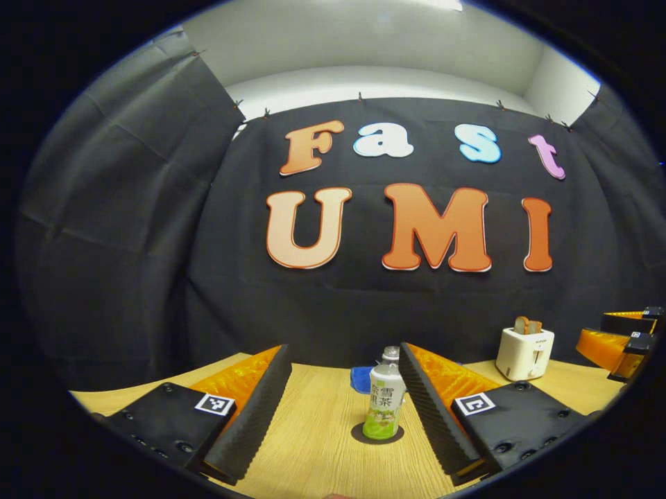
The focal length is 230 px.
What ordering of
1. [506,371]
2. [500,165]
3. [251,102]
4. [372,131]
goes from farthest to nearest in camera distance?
[251,102], [372,131], [500,165], [506,371]

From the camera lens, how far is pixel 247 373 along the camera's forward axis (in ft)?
0.319

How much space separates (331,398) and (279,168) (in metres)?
0.945

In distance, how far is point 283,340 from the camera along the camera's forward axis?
26.18 inches

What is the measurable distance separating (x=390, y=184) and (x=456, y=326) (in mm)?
576

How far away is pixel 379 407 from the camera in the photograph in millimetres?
264

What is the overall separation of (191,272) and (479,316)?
106.0cm

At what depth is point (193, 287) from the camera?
0.740 metres

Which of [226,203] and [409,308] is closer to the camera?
[409,308]

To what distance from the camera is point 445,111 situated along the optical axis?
77.3 centimetres

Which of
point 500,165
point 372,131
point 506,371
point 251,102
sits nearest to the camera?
point 506,371

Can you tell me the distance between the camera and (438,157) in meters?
0.698

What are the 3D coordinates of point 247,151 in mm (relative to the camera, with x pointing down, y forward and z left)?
(-553, 947, 431)

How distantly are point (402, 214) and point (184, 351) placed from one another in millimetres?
980

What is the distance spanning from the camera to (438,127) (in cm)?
75.0

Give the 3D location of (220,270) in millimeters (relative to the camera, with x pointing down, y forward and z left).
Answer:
(86, 736, 414)

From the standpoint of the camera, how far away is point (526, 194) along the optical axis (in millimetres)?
568

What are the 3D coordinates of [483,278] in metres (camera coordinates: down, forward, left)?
(0.101, 0.578, -0.471)

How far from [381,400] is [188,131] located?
1241 millimetres

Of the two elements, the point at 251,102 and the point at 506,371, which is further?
the point at 251,102

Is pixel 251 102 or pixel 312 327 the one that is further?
pixel 251 102

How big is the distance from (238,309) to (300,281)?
262 mm

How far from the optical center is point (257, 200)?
2.726 ft
